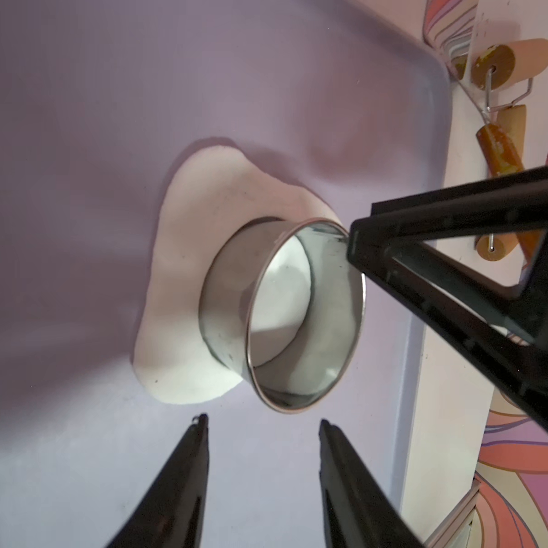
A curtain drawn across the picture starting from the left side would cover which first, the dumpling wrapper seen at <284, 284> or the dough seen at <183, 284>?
The dough
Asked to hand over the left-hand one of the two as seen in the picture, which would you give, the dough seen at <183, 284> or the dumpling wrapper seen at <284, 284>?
The dough
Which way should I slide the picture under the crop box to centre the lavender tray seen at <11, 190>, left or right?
Right
